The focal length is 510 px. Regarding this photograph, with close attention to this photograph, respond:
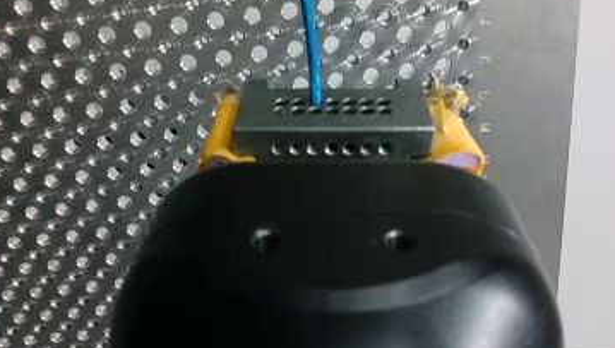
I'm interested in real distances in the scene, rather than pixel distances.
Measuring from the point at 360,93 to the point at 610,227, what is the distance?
2.810 feet

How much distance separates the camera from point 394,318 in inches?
2.74

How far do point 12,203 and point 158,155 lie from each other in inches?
4.03

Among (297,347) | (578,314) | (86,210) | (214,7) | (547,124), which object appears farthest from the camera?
(578,314)

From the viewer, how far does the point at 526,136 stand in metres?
0.30

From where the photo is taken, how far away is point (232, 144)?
0.399 ft

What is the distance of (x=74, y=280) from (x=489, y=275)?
1.116 ft

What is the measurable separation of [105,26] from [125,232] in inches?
5.12

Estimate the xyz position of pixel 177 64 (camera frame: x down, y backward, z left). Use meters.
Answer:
(-0.061, -0.288, 0.073)

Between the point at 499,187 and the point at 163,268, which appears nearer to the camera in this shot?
the point at 163,268

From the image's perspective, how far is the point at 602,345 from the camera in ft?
3.52

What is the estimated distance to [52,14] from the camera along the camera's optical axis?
0.28m

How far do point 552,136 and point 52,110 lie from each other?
0.29 meters

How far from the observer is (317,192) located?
8.7 cm

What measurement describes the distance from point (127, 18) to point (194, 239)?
0.768 ft

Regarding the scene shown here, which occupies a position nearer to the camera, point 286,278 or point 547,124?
point 286,278

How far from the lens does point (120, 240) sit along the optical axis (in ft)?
1.11

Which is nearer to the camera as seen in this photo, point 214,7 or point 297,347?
point 297,347

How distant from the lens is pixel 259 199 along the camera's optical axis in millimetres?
86

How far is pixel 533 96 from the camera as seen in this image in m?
0.29

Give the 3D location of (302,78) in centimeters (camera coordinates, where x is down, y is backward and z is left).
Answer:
(-5.4, -29.1, 0.3)

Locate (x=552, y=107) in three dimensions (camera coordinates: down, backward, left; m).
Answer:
(-0.038, -0.295, -0.141)

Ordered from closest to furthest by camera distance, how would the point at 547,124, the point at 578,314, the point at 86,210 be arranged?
1. the point at 547,124
2. the point at 86,210
3. the point at 578,314
